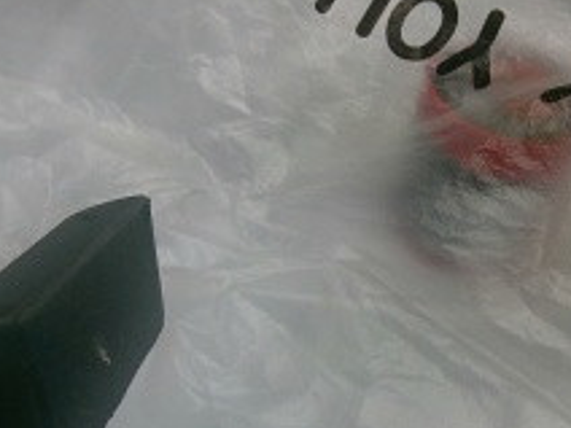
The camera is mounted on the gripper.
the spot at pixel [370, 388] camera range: 20.6 cm
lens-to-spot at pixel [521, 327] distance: 22.2 cm
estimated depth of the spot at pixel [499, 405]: 20.2 cm
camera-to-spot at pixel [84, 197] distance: 25.6 cm
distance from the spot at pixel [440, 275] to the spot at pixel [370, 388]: 5.6 cm
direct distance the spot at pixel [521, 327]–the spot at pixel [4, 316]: 20.2 cm
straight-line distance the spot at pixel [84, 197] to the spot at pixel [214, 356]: 9.2 cm
